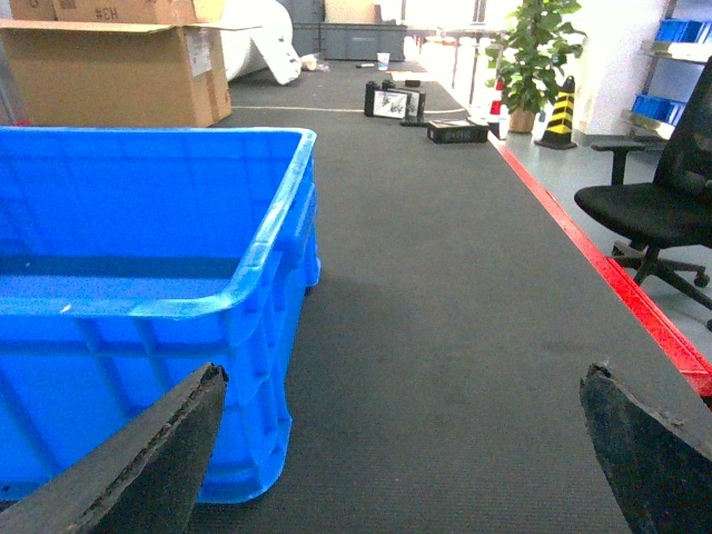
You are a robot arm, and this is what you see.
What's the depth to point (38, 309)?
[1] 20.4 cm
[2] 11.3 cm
1
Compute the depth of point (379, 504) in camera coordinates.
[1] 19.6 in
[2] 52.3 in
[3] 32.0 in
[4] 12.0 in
4
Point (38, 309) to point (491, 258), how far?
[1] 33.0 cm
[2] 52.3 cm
2
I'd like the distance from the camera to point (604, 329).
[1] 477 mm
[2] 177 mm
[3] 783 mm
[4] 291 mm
1
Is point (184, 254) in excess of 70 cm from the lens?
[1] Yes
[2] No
2
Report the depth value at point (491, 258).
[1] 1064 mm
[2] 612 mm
2
